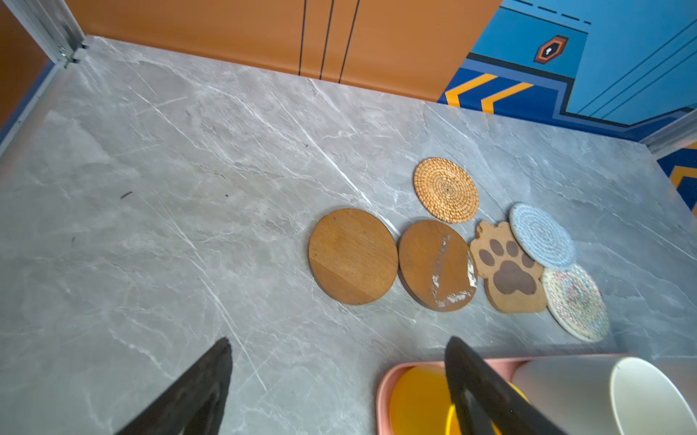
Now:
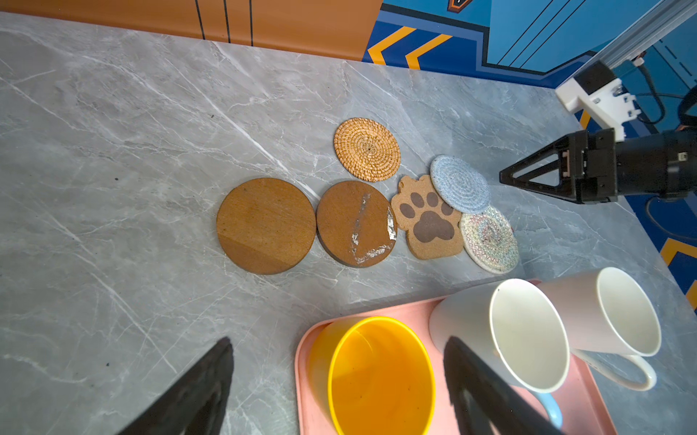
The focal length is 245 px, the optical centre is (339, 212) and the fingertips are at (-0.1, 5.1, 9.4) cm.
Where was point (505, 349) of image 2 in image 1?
out of view
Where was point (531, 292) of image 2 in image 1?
[659, 380]
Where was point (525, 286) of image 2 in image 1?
[652, 372]
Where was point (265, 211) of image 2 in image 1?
[352, 241]
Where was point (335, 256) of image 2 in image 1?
[416, 295]
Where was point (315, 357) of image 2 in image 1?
[398, 400]
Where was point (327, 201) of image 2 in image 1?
[408, 238]
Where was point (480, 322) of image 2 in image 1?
[596, 403]
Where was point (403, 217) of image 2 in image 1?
[482, 264]
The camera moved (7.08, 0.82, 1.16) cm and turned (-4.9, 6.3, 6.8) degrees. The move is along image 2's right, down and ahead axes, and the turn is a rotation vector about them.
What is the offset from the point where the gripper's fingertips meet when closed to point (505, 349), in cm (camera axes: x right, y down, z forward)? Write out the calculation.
Same point in image 1: out of view, so can't triangulate
Depth by eye ~ 25.4 cm
Right of the camera ~ 17.3 cm
Down from the camera ~ 13.3 cm
Offset = (right, down, depth) - fingertips = (17.3, 13.3, 25.4) - (-0.1, 5.1, 9.4) = (17.4, 8.2, 16.0) cm
Between the fingers? no
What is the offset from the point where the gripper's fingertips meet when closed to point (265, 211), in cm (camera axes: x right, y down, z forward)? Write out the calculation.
Same point in image 1: (352, 241)
Lens distortion: small
Without the rotation = (352, 241) rotated by (4.9, -6.3, -6.8) degrees = (327, 220)
Disparity in x = 327 - 265 = 62 px
Pixels from centre = 327 - 339 = -12 px
Depth = (focal length * move right - pixels from centre * move ahead) / disparity = (245 * 7.08 - (-12) * 1.16) / 62 = (1734.6 - (-13.92)) / 62 = 1748.52 / 62 = 28.2 cm
Right of the camera = (x - centre x) * depth / focal length = (265 - 339) * 28.2 / 245 = -8.5 cm
Down from the camera = (y - centre y) * depth / focal length = (211 - 212) * 28.2 / 245 = -0.1 cm
Offset = (right, down, depth) - fingertips = (-8.5, -0.1, 28.2) - (-0.1, 5.1, 9.4) = (-8.4, -5.2, 18.8) cm
Between the fingers? no
